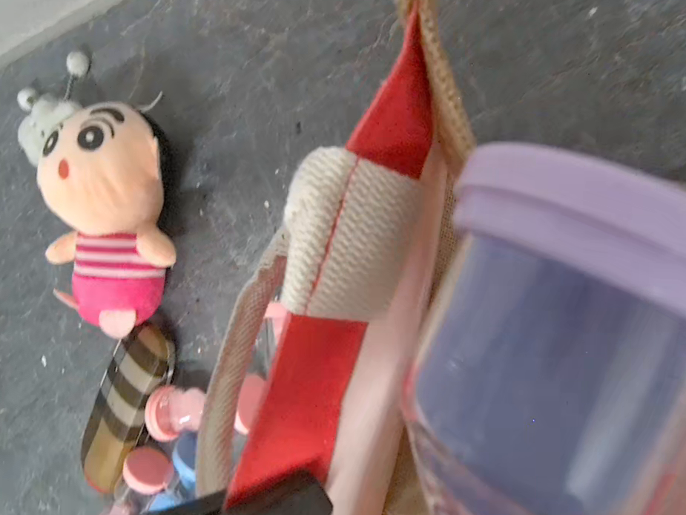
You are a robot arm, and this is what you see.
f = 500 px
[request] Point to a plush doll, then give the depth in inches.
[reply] column 105, row 205, 16 inches
